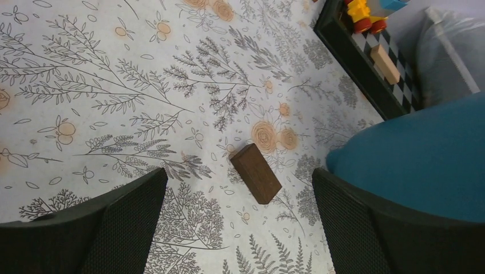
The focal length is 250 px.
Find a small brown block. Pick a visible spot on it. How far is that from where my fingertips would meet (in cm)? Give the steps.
Where the fingertips would meet: pixel (240, 170), depth ≈ 14.9 cm
Small brown block: pixel (253, 168), depth ≈ 25.3 cm
Forward = object depth − fingertip depth = 25.3 − 14.9 = 10.4 cm
Right of the fingertips ≈ 1.2 cm
Down from the fingertips ≈ 1.1 cm
Distance = √(forward² + right² + down²) = √(10.4² + 1.2² + 1.1²) = 10.5 cm
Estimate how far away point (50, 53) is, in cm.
18.0
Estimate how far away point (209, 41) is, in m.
0.271
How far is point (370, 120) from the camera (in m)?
0.460
